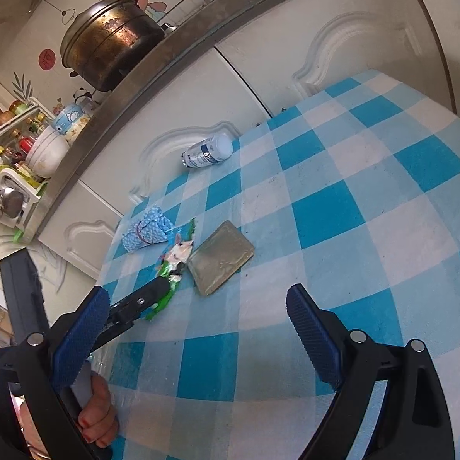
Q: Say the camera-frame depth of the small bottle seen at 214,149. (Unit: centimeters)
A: 34.8
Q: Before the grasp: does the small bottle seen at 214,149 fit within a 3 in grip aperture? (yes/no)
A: yes
